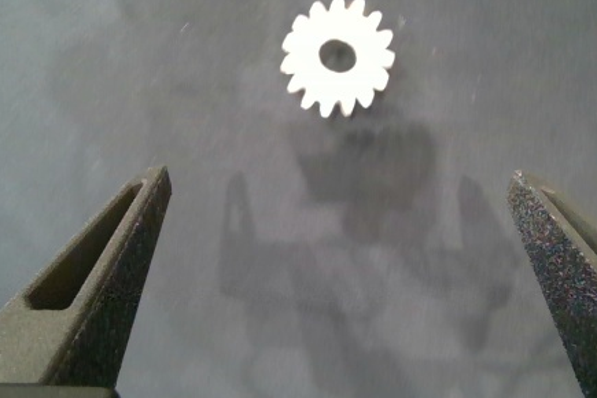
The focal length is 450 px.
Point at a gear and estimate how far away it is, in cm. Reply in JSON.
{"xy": [336, 36], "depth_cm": 16.8}
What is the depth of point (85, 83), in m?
0.200
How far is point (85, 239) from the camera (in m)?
0.093
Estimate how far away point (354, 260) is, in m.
0.201
